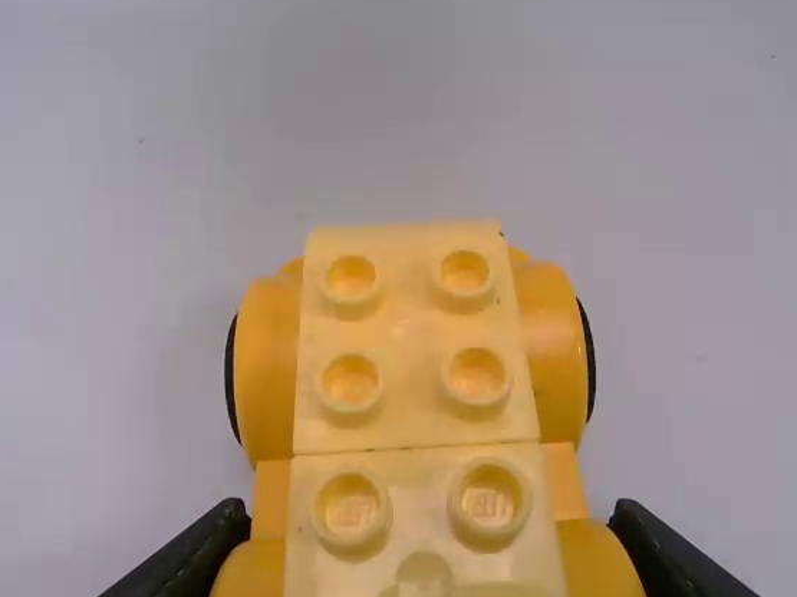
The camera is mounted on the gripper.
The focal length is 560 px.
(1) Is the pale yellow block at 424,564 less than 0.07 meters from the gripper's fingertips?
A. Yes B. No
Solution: A.
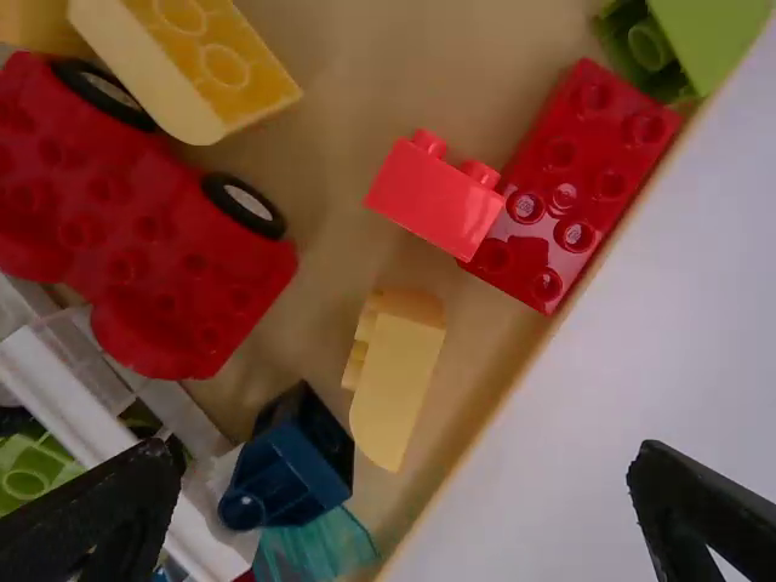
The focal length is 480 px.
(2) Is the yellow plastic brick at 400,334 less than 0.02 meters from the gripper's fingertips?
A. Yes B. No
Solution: B.
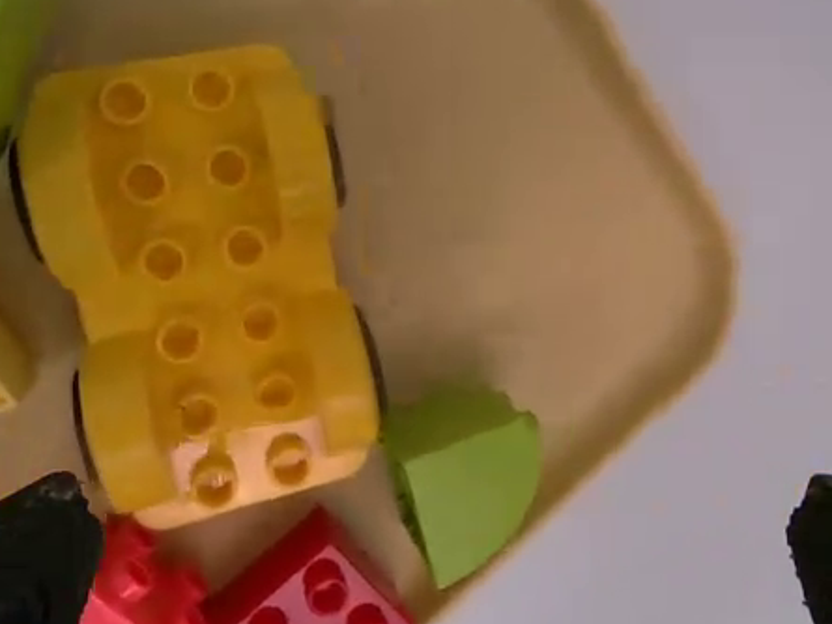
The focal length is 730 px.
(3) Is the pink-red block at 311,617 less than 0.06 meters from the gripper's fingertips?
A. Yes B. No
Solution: B.
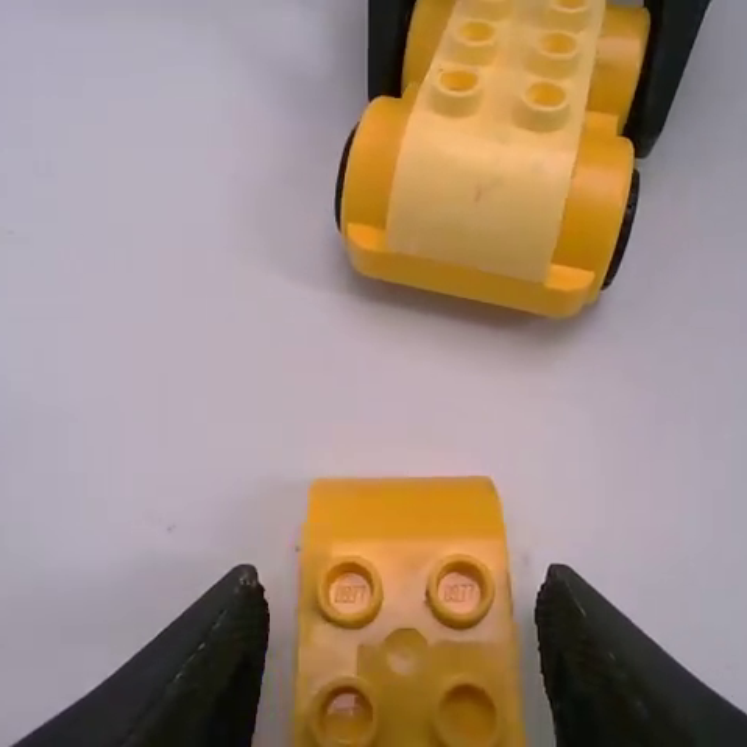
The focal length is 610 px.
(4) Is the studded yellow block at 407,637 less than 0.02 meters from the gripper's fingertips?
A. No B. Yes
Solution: B.
